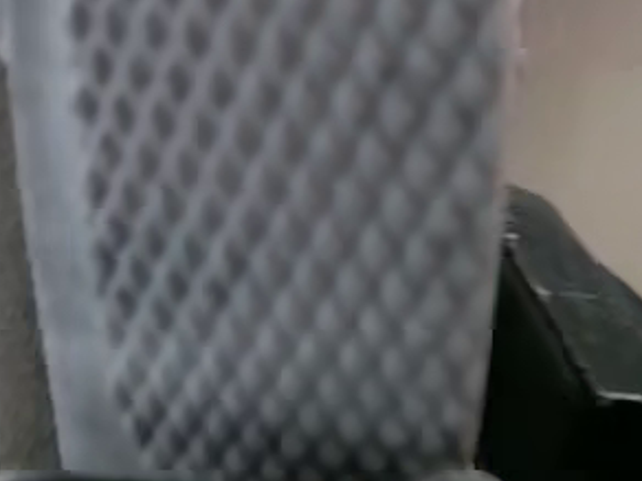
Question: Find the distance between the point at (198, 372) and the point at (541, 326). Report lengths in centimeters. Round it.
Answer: Around 3 centimeters.

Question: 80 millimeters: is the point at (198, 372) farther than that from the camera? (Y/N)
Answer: N.

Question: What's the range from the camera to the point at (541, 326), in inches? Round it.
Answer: Around 3 inches.

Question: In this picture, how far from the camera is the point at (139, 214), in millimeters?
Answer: Around 59 millimeters.

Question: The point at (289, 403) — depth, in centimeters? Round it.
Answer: Around 6 centimeters.

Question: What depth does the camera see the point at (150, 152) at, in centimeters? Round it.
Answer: Around 6 centimeters.

